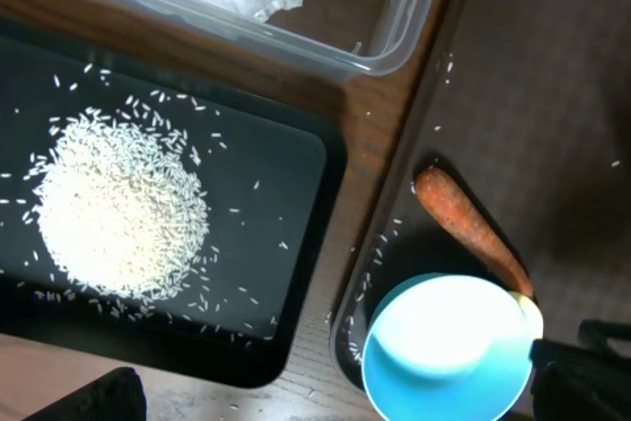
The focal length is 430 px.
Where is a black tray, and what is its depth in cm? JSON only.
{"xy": [284, 153], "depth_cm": 29.8}
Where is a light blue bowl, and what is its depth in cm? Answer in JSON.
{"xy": [454, 334], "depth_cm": 32.7}
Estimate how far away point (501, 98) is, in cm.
30.5
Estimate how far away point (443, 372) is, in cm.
33.6
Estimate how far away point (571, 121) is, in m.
0.312
